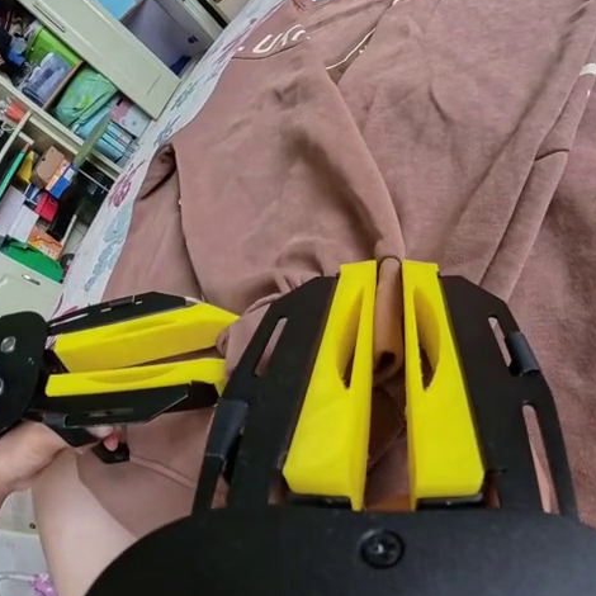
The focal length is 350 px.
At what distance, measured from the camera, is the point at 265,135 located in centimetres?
37.8

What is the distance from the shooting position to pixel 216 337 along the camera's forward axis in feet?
0.82

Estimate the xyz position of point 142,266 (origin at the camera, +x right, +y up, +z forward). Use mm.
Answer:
(-218, 40, 481)

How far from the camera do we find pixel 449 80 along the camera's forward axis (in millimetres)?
232

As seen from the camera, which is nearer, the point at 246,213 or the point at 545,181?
the point at 545,181

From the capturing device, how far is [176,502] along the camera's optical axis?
0.868 ft

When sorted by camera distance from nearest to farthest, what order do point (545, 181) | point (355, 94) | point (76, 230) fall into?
point (545, 181)
point (355, 94)
point (76, 230)

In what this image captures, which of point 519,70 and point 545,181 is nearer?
point 545,181

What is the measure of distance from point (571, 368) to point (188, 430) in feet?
0.92

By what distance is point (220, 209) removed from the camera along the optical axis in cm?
37.1

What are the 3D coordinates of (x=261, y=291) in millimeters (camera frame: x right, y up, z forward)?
(-26, 5, 260)

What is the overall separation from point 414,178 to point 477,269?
0.09 meters

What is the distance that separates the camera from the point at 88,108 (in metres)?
2.50

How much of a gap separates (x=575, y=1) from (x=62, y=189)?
3176 millimetres

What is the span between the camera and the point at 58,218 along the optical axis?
2780 millimetres

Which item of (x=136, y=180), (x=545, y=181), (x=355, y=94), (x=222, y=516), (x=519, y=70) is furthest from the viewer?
(x=136, y=180)

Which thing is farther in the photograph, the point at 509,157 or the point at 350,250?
the point at 350,250

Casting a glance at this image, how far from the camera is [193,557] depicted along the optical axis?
49 mm

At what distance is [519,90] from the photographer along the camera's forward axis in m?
0.19

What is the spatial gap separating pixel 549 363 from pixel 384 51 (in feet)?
1.10

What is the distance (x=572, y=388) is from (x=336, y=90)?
314 mm

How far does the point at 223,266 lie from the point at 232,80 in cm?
42.0

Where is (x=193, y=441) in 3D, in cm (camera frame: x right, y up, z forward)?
(-8.8, -11.6, 27.8)
